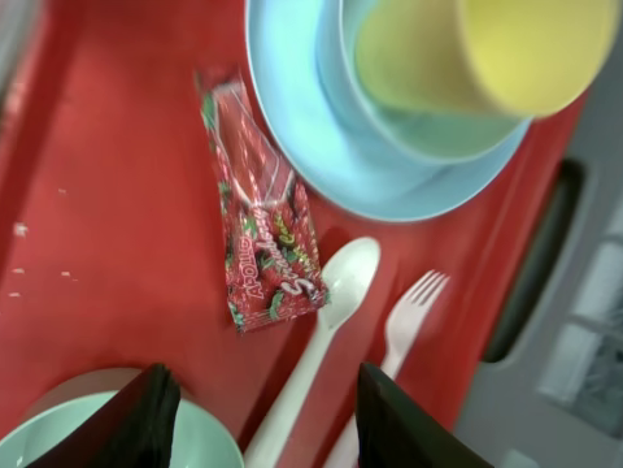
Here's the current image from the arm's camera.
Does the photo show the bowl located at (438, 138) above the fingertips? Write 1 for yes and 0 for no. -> 1.
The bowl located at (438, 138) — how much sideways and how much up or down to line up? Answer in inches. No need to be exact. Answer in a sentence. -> To center the bowl located at (438, 138) on the tool axis, the gripper moves 3 inches to the right and 1 inch up.
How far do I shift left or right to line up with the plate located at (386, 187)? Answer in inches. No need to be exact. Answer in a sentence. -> Laterally, the plate located at (386, 187) lies away from the gripper tips by 3 inches to the right.
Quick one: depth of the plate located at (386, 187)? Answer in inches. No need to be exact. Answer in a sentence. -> The camera is separated from the plate located at (386, 187) by 10 inches.
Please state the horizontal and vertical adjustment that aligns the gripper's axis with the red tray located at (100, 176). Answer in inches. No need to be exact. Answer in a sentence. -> Pointing the fingers straight at the red tray located at (100, 176) calls for a shift of 3 inches to the left and 0 inches up.
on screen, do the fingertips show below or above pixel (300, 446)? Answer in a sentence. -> In the photo, the fingertips are above pixel (300, 446).
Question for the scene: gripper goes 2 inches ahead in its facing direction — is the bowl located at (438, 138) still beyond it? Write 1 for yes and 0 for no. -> 1
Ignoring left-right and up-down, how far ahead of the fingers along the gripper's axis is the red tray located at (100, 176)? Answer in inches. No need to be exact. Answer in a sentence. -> Moving straight along its axis, the tool tip reaches the level of the red tray located at (100, 176) after 5 inches.
